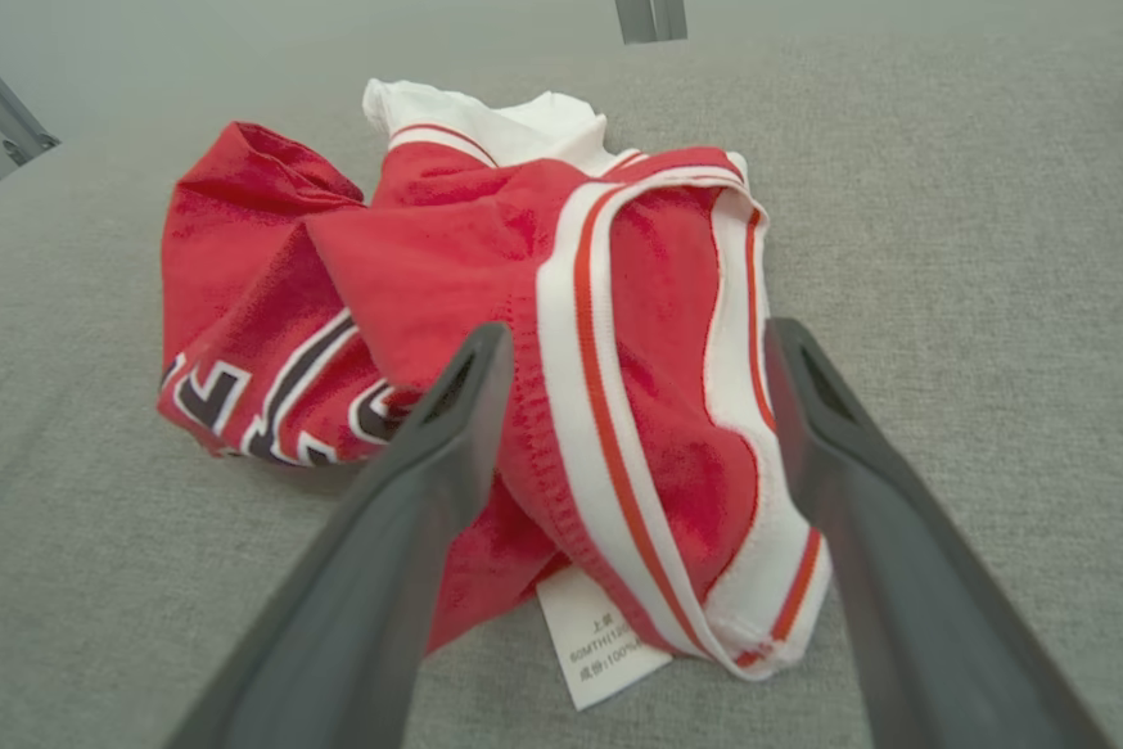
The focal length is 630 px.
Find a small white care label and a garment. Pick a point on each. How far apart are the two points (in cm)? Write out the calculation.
Small white care label: at (605, 658), depth ≈ 15.7 cm
Garment: at (531, 230), depth ≈ 16.5 cm
Difference across the image ≈ 10.9 cm
Depth difference = 16.5 - 15.7 = 0.8 cm
Total distance = √(difference across the image² + depth difference²) = √(10.9² + 0.8²) = 10.9 cm
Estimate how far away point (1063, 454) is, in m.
0.164
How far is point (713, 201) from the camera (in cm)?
21.0
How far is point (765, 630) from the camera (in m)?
0.137
